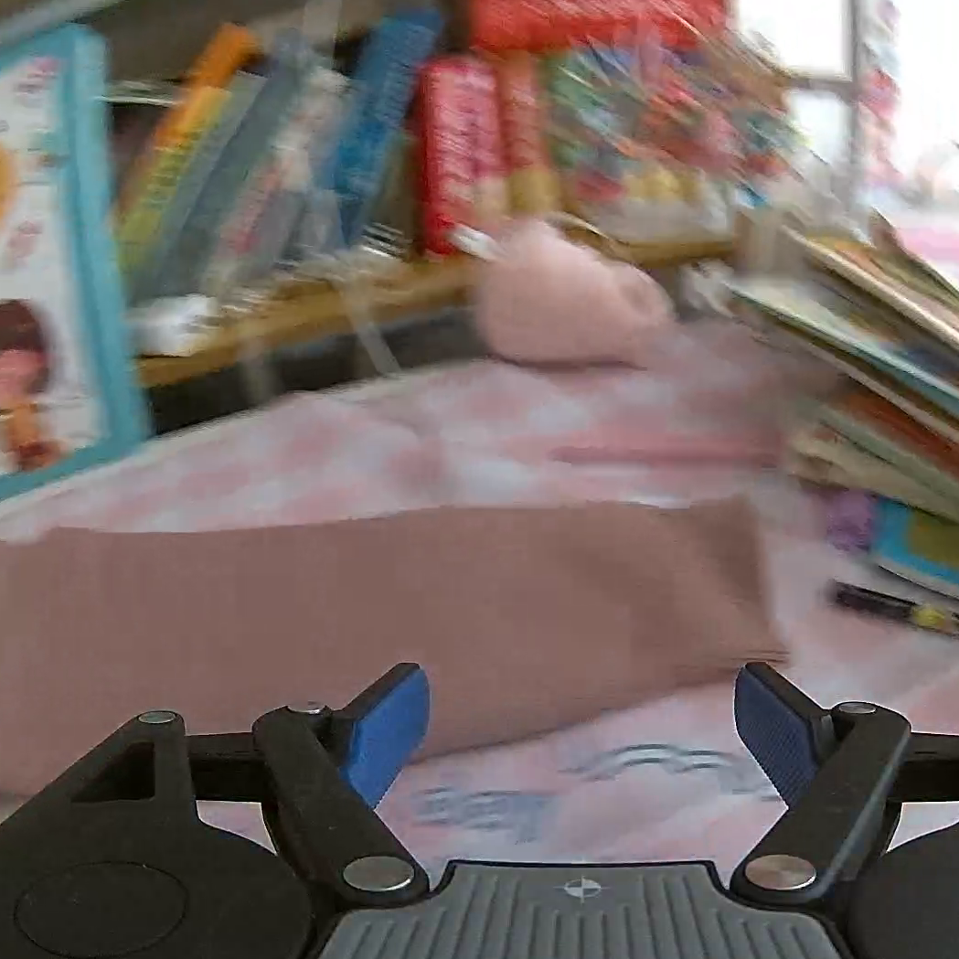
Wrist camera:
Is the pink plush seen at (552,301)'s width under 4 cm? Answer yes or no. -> no
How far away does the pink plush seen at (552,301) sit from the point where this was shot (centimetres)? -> approx. 35.8 cm
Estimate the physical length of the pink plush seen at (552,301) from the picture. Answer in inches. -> approx. 4.1 in
